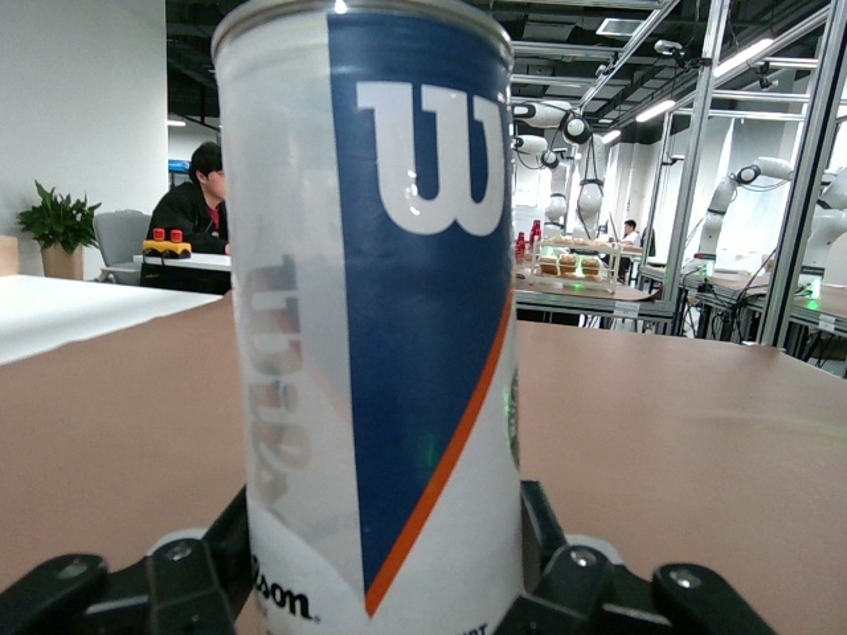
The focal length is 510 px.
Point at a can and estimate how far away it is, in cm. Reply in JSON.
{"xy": [377, 318], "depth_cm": 10.5}
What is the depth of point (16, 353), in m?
0.65
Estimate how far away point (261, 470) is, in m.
0.12
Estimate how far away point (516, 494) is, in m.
0.13
